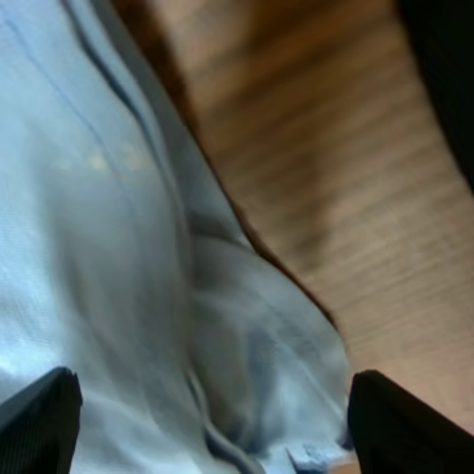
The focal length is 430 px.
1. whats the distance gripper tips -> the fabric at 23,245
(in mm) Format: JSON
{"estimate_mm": 61}
